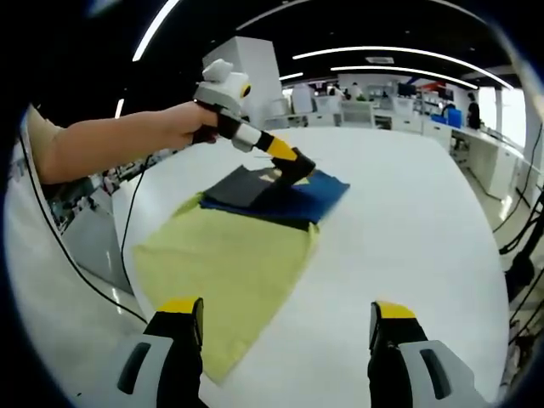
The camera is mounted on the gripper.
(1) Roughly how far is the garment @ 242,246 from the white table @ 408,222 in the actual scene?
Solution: 26.0 cm.
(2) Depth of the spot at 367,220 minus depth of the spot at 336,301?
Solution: 9.1 cm.
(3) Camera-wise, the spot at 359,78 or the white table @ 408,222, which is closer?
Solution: The white table @ 408,222.
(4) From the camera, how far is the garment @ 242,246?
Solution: 26.3 cm.
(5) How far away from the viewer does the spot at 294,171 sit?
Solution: 27.1 cm.
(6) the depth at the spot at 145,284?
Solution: 22.3 cm.
